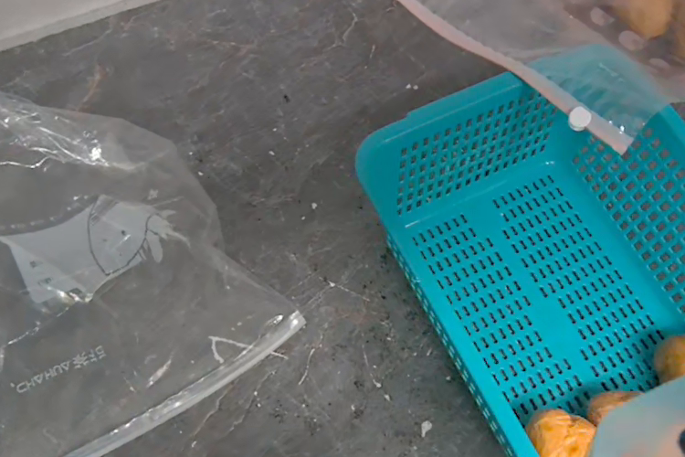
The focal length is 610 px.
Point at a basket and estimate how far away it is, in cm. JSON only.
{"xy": [564, 250], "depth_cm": 56.7}
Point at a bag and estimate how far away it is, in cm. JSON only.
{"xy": [66, 212], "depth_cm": 54.3}
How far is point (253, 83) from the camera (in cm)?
63.5
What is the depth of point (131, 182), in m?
0.56
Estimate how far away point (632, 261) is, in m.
0.56
